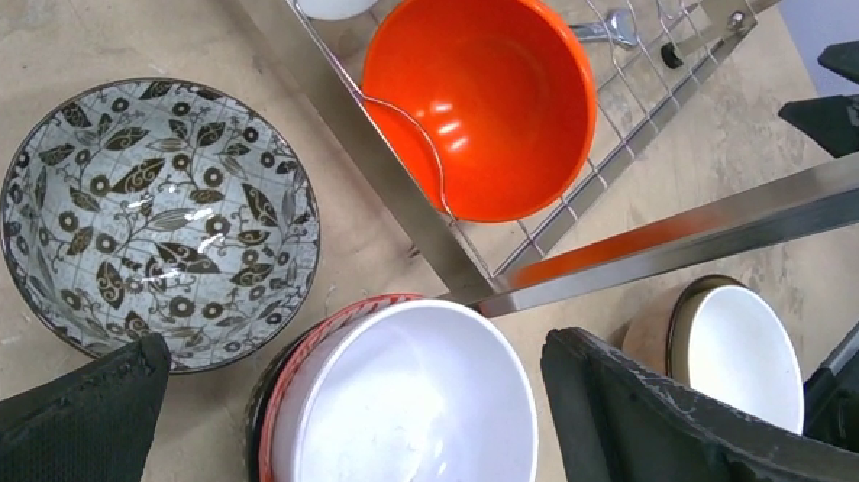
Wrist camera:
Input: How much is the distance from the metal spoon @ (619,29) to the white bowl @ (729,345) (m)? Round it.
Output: About 0.27 metres.
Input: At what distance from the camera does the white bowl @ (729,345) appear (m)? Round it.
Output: About 0.41 metres.
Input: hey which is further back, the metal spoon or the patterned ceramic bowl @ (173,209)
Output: The metal spoon.
